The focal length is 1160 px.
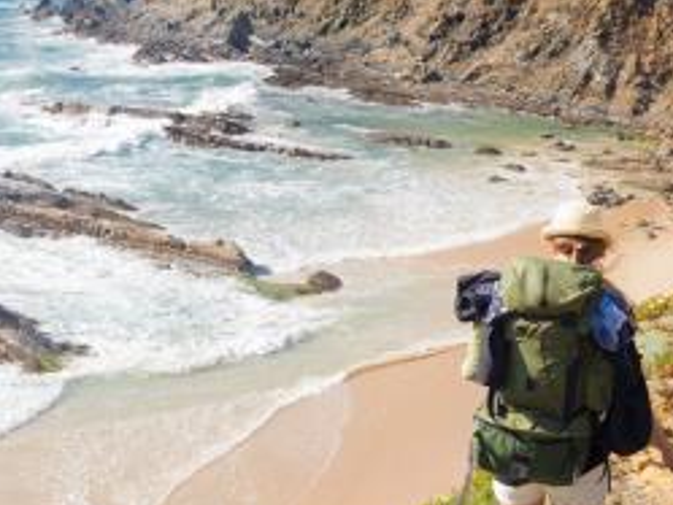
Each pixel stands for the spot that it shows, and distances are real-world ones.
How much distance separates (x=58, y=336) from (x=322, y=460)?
23.4 ft

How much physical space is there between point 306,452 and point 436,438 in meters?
1.83

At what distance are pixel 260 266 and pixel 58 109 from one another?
21.3 m

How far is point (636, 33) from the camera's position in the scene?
49876 mm

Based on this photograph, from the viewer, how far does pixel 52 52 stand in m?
63.9

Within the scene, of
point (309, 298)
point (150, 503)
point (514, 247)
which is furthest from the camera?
point (514, 247)

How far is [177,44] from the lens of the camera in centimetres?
6495

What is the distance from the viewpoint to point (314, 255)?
1066 inches

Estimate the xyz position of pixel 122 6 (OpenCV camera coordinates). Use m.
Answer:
(-14.14, -16.11, 78.03)

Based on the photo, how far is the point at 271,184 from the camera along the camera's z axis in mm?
34723

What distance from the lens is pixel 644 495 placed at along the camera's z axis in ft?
31.9

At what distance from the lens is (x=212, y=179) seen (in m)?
35.2

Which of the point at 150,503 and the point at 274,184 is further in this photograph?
the point at 274,184

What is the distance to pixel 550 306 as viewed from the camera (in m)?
4.51

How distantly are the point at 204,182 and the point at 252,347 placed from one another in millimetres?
15421

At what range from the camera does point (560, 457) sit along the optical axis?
471 cm

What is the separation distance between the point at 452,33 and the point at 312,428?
4159cm

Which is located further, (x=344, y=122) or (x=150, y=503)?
(x=344, y=122)

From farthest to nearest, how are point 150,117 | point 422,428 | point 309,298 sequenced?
1. point 150,117
2. point 309,298
3. point 422,428

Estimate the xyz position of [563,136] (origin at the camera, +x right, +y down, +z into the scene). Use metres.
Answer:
(8.24, -4.16, 43.31)

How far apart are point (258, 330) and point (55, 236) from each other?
27.2ft

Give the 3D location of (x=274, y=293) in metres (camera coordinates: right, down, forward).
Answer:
(-1.27, 0.84, 23.58)

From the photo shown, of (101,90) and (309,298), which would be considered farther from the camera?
(101,90)
